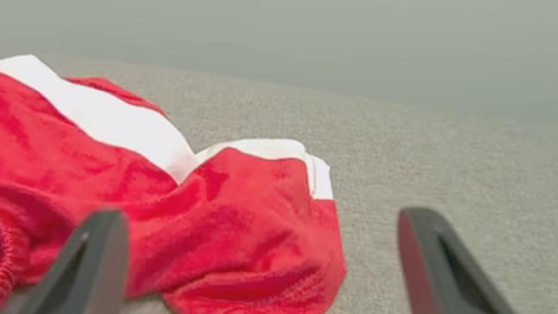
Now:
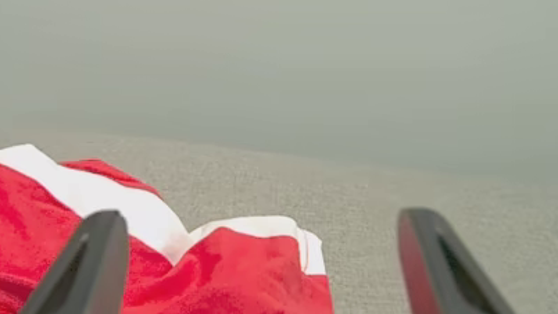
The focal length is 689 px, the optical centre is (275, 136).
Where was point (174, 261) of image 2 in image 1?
[179, 180]
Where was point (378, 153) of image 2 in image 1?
[380, 93]
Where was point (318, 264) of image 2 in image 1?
[326, 189]
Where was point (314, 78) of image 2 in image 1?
[319, 14]
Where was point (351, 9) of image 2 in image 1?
out of view
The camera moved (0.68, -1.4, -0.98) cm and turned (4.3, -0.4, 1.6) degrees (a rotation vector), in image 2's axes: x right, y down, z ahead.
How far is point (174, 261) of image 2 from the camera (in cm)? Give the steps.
In image 1: (179, 180)
Lens distortion: small
Corrected for the turn = (179, 180) rotated by (-4.3, 0.4, -1.6) degrees = (185, 235)
Parallax in y = 235 − 261 = -26 px
Pixels from centre = 235 − 136 = 99 px
Depth = (focal length × move down − pixels from centre × move ahead) ÷ parallax = (689 × (-1.4) − 99 × (-0.98)) ÷ (-26) = (-964.6 − (-97.02)) ÷ (-26) = -867.58 ÷ (-26) = 33.4 cm
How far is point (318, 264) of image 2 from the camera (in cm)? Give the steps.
In image 1: (326, 189)
Lens distortion: small
Corrected for the turn = (326, 189) rotated by (-4.3, 0.4, -1.6) degrees = (333, 240)
Parallax in y = 240 − 264 = -24 px
Pixels from centre = 240 − 136 = 104 px
Depth = (focal length × move down − pixels from centre × move ahead) ÷ parallax = (689 × (-1.4) − 104 × (-0.98)) ÷ (-24) = (-964.6 − (-101.92)) ÷ (-24) = -862.68 ÷ (-24) = 35.9 cm
